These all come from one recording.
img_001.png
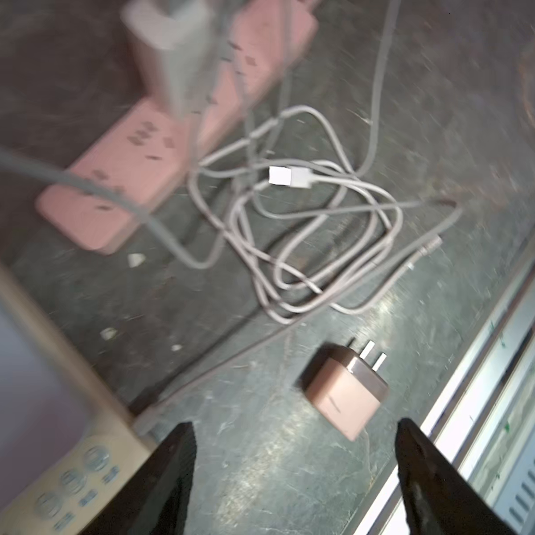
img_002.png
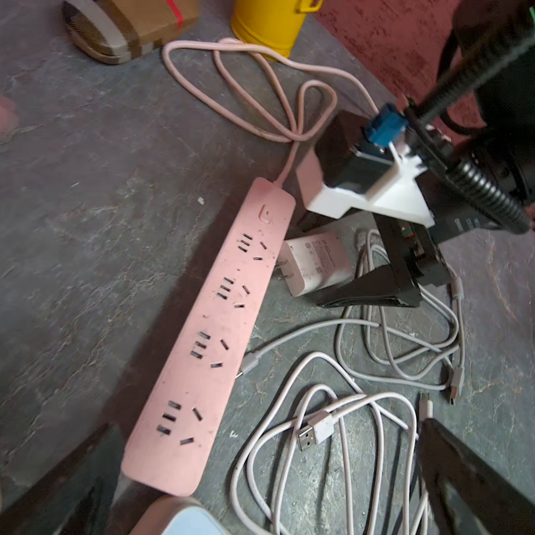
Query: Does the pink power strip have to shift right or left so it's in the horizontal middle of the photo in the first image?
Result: right
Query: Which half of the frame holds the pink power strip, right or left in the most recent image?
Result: left
